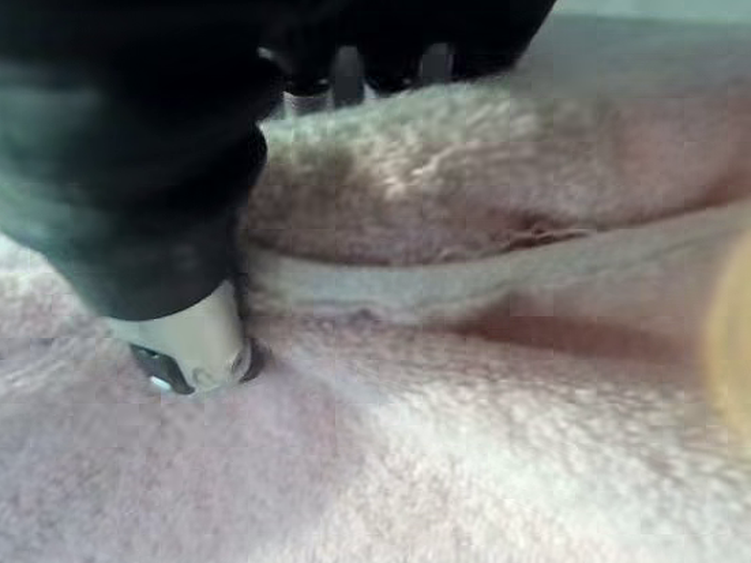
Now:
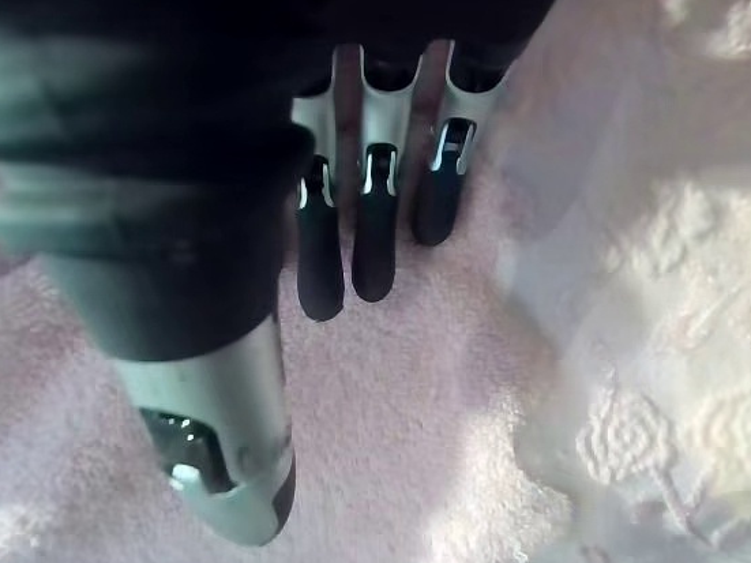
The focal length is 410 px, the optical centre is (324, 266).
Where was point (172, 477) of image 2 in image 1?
on the gripper
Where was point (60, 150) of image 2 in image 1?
on the gripper
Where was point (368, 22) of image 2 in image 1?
on the gripper
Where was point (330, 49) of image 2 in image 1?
on the gripper
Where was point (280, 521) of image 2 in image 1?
on the gripper
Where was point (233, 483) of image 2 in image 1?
on the gripper
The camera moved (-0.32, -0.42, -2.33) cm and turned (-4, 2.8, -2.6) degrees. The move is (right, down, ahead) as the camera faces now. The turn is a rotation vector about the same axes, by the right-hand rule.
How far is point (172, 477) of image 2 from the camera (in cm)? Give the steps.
Match in image 1: it moves with the camera, so can't triangulate
Estimated depth ≈ 7.4 cm
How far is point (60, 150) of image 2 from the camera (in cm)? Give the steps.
Match in image 1: it moves with the camera, so can't triangulate
Estimated depth ≈ 4.5 cm
